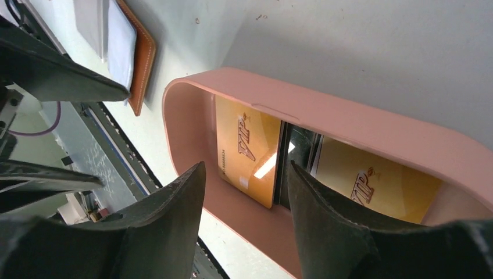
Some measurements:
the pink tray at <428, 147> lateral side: Right
